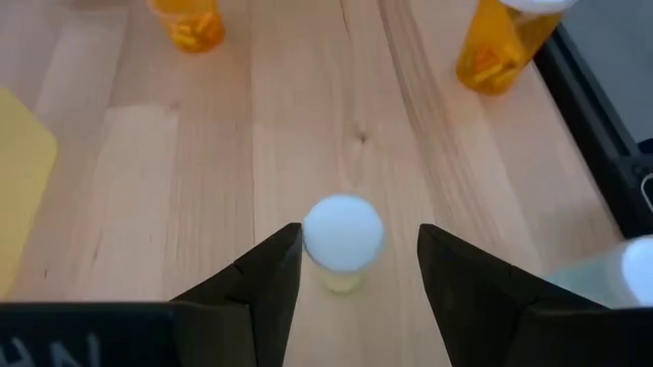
The spot at pixel (512, 81) and the spot at pixel (82, 241) differ in depth, and the closer of them is the spot at pixel (82, 241).
From where the picture was taken, the spot at pixel (230, 130) is about 20.1 centimetres away.
The range from the camera to the spot at pixel (291, 57) is 22.7 centimetres.
The camera sees the spot at pixel (248, 156) at a depth of 19.3 centimetres.
